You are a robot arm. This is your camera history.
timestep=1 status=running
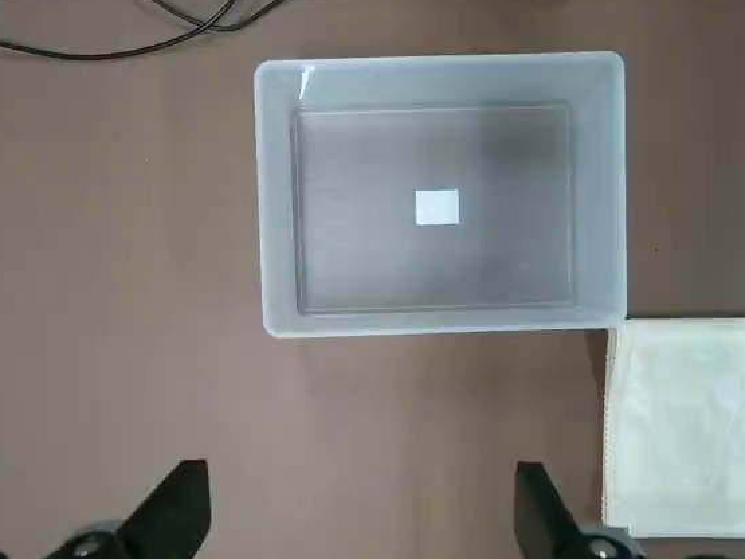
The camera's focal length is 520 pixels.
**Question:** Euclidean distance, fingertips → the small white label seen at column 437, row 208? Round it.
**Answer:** 43 cm

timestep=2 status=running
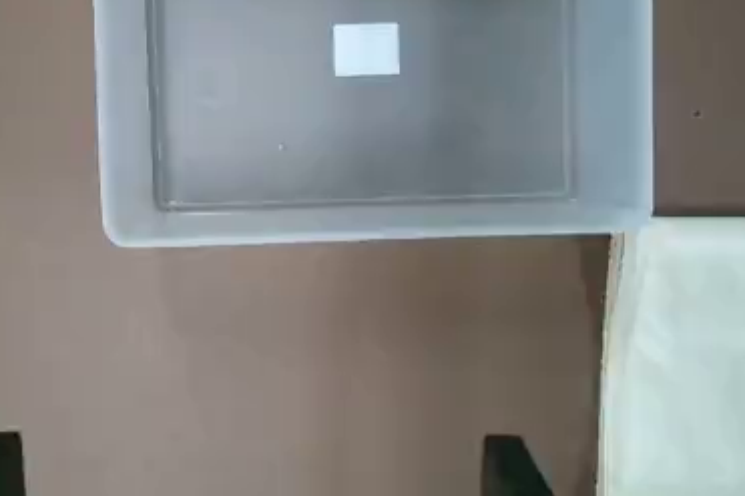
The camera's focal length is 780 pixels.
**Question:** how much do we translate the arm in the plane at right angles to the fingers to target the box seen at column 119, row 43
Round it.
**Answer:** left: 11 cm and up: 10 cm

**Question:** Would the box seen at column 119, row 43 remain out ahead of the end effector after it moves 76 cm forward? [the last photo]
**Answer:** nope

